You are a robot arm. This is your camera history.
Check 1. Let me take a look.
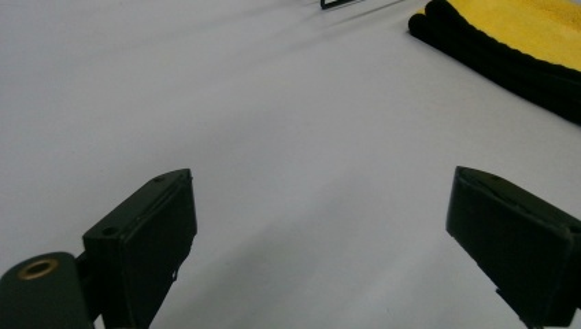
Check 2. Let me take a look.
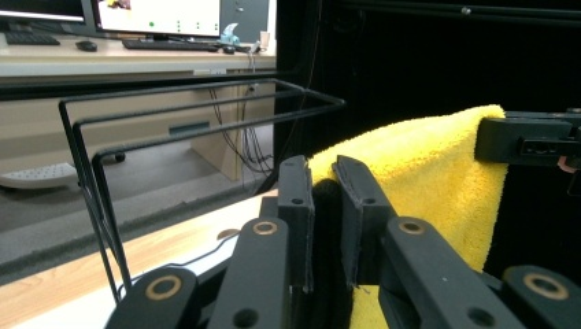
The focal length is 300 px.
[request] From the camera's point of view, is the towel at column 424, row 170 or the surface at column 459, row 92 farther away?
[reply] The surface at column 459, row 92.
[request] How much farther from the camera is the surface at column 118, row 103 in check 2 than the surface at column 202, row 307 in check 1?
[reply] 113.6 cm.
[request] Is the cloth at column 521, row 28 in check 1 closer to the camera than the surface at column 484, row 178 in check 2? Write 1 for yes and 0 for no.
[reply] 0
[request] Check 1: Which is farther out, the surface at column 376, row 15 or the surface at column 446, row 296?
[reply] The surface at column 376, row 15.
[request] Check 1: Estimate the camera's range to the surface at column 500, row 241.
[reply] ~7.3 cm.
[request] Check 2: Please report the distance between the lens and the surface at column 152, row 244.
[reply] ~47.5 cm.
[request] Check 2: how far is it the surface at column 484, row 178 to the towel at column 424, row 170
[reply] ~5.0 cm.
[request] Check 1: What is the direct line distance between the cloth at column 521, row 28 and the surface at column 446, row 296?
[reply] ~27.4 cm.
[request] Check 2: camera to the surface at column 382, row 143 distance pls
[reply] ~14.5 cm.
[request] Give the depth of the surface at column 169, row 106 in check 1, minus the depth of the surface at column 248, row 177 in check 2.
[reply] -169.7 cm.
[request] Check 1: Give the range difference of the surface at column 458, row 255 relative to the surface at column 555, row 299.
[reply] ~8.5 cm.
